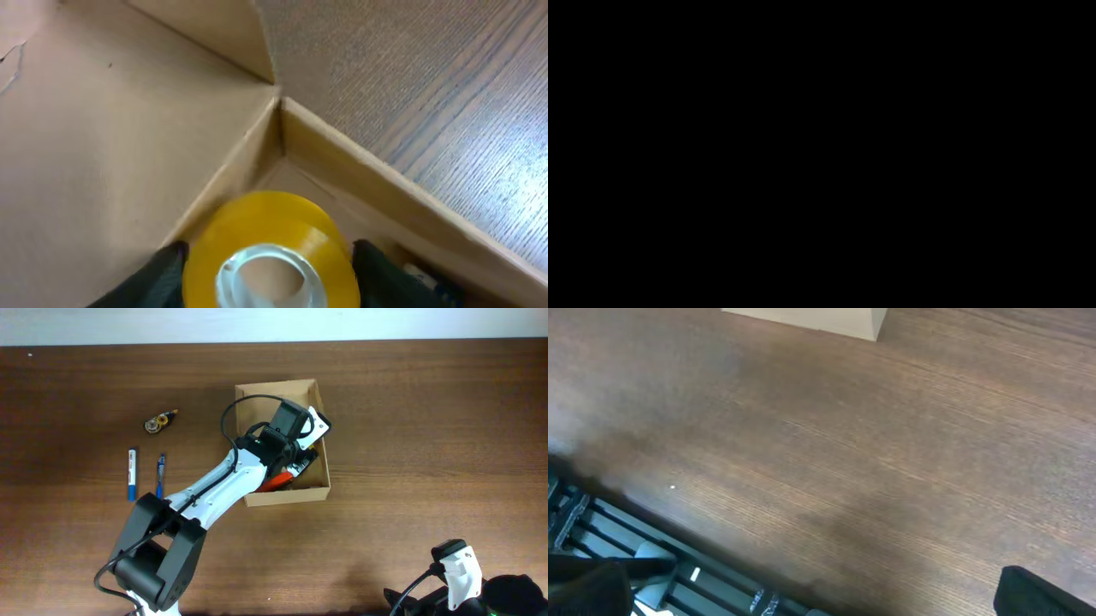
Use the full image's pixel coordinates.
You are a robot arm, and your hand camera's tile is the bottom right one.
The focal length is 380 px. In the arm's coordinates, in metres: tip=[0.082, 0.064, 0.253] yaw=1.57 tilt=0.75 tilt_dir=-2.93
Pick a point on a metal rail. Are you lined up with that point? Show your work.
Metal rail: at (677, 586)
Spot straight below the gripper: (873, 564)
Error right in the picture ≈ -0.183 m
Error up in the picture ≈ -0.020 m
Picture right, in the arm's axes = (cos(yaw), sin(yaw)) = (cos(1.57), sin(1.57)) = (0.001, 1.000)
Picture up, in the arm's axes = (-sin(yaw), cos(yaw)) = (-1.000, 0.001)
Move = error right · picture right + error up · picture up = -0.183 · (0.001, 1.000) + (-0.020) · (-1.000, 0.001) = (0.020, -0.183) m
New position = tip + move = (0.082, 0.064) + (0.020, -0.183) = (0.102, -0.119) m
Distance to move = √(0.020² + (-0.183)²) = 0.184 m
Lined up (within 0.02 m)? 0.184 ≥ 0.02, so no
